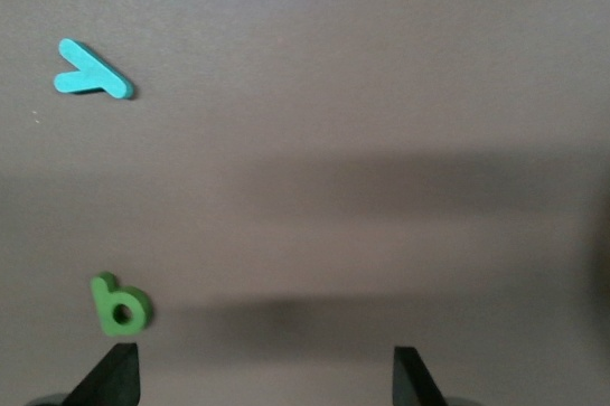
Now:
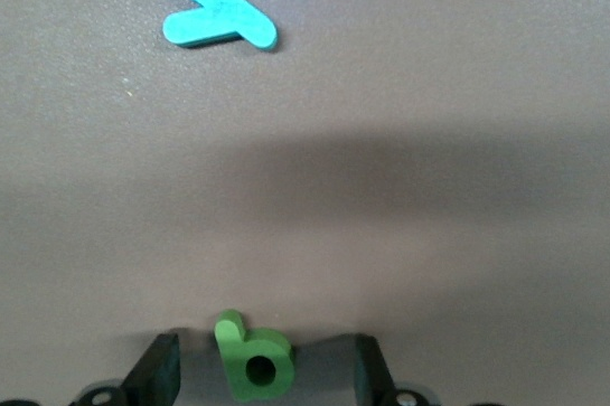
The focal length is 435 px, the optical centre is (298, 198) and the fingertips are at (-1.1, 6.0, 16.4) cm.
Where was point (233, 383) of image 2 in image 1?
[103, 322]
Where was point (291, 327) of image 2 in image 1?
[151, 286]
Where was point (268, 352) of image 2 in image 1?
[127, 301]
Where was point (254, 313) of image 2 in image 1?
[124, 275]
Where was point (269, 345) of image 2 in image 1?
[128, 296]
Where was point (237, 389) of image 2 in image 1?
[106, 327]
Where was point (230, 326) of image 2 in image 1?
[101, 282]
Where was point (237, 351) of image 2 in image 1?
[105, 300]
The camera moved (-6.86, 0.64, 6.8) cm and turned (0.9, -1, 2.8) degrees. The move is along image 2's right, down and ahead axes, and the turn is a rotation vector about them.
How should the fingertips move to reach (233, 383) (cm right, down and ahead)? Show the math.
Same point in image 1: (103, 322)
Lens distortion: small
Without the rotation = (103, 322) rotated by (-0.9, 1, -2.8) degrees = (118, 338)
Shift in x = 118 - 233 = -115 px
Pixels from centre = 118 - 298 = -180 px
Depth = (focal length × move right - pixels from centre × move ahead) / shift = (435 × (-6.86) - (-180) × 6.8) / (-115) = (-2984.1 - (-1224)) / (-115) = -1760.1 / (-115) = 15.3 cm
Right of the camera = (x - centre x) × depth / focal length = (233 - 298) × 15.3 / 435 = -2.3 cm
Down from the camera = (y - centre y) × depth / focal length = (383 - 198) × 15.3 / 435 = 6.5 cm
Offset = (right, down, depth) - fingertips = (-2.3, 6.5, 15.3) - (-1.1, 6.0, 16.4) = (-1.2, 0.5, -1.1) cm
Would closing now pinch that exact spot? yes
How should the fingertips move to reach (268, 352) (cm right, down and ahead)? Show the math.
Same point in image 1: (127, 301)
Lens distortion: small
Without the rotation = (127, 301) rotated by (-0.9, 1, -2.8) degrees = (140, 316)
Shift in x = 140 - 268 = -128 px
Pixels from centre = 140 - 298 = -158 px
Depth = (focal length × move right - pixels from centre × move ahead) / shift = (435 × (-6.86) - (-158) × 6.8) / (-128) = (-2984.1 - (-1074.4)) / (-128) = -1909.7 / (-128) = 14.9 cm
Right of the camera = (x - centre x) × depth / focal length = (268 - 298) × 14.9 / 435 = -1.0 cm
Down from the camera = (y - centre y) × depth / focal length = (352 - 198) × 14.9 / 435 = 5.3 cm
Offset = (right, down, depth) - fingertips = (-1.0, 5.3, 14.9) - (-1.1, 6.0, 16.4) = (0.1, -0.7, -1.5) cm
Would closing now pinch that exact spot? yes
